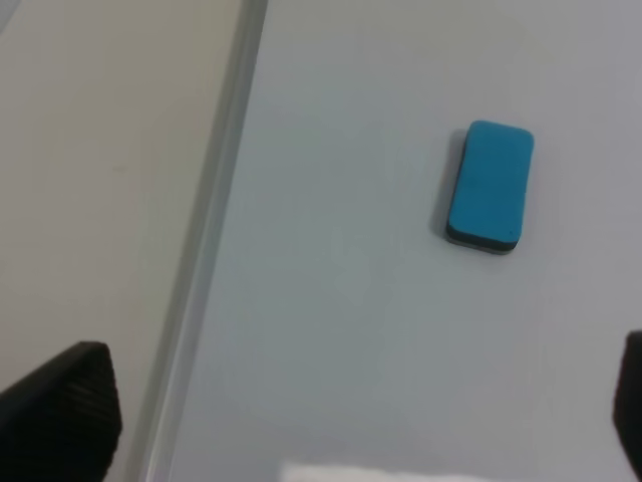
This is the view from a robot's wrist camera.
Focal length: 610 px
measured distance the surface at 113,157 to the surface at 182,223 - 8.1 centimeters
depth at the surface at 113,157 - 47.0 centimeters
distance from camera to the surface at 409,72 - 49.6 centimeters
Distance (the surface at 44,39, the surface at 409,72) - 30.6 centimeters
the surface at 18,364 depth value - 39.8 centimeters
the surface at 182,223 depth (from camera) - 44.4 centimeters
